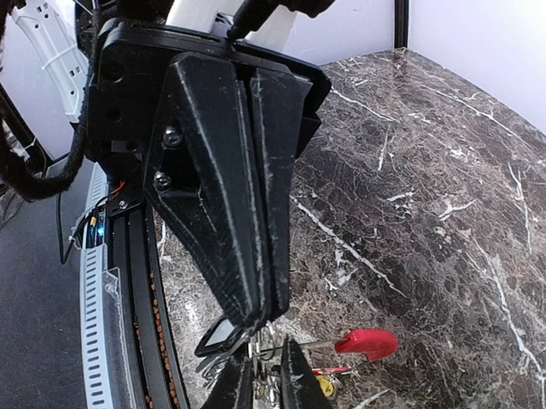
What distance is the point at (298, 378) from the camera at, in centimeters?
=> 6.7
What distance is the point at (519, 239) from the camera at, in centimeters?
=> 26.9
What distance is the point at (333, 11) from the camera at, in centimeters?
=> 59.3
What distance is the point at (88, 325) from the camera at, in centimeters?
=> 30.0
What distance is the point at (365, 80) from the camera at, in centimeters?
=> 55.8
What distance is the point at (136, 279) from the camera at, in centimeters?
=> 33.7
